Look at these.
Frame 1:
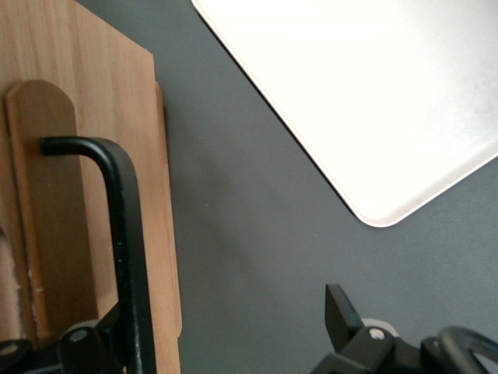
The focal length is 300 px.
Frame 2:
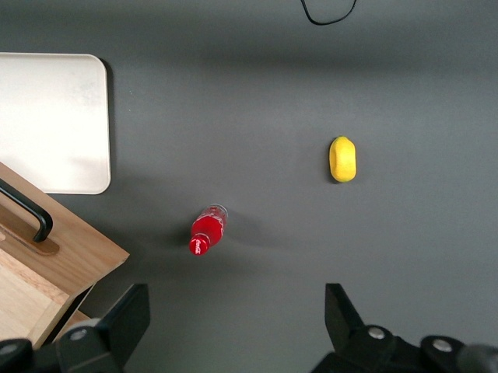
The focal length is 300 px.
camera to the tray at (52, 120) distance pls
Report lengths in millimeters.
587 mm
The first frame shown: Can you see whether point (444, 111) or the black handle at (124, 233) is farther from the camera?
point (444, 111)
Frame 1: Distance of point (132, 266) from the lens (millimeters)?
111 mm
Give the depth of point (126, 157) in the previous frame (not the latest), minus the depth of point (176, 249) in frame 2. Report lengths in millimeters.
-501 mm
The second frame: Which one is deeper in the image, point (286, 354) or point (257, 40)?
point (286, 354)
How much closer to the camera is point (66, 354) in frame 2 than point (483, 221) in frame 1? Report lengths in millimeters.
265 mm
